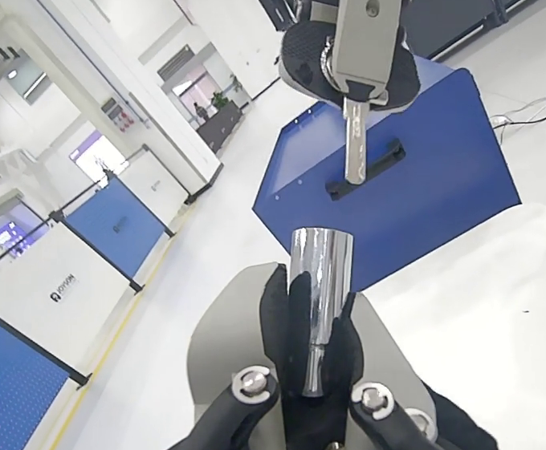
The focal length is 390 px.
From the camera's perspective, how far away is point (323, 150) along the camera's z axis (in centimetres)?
74.2

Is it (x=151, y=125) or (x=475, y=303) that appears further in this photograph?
(x=151, y=125)

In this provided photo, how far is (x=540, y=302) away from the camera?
0.413 metres

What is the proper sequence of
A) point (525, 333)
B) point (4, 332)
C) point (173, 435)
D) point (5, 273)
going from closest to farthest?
point (525, 333)
point (173, 435)
point (4, 332)
point (5, 273)

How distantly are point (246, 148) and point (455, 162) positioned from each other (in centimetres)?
651.4

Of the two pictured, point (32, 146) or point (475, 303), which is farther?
point (32, 146)

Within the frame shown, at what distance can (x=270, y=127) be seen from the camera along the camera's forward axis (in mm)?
6600

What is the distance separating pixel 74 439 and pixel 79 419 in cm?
23.9

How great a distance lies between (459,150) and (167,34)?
24.455 feet

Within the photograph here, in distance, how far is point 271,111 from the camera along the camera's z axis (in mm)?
7169

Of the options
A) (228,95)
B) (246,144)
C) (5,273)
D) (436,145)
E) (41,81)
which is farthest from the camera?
(228,95)

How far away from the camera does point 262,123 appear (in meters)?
7.075

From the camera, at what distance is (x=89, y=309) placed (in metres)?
3.896

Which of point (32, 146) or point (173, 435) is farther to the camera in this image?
point (32, 146)

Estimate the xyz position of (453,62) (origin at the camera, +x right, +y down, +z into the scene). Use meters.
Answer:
(1.650, -1.489, 3.650)

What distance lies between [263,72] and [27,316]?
18.216 feet

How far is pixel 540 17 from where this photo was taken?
3.166m

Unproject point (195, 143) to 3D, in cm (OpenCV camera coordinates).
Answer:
(-123.8, -129.3, 675.0)

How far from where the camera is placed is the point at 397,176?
654mm

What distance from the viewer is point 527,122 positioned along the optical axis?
2027mm

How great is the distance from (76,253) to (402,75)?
14.972ft

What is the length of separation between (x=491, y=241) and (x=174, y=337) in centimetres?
259.7

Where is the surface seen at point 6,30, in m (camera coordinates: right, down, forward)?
(-3.117, -2.264, 5.136)
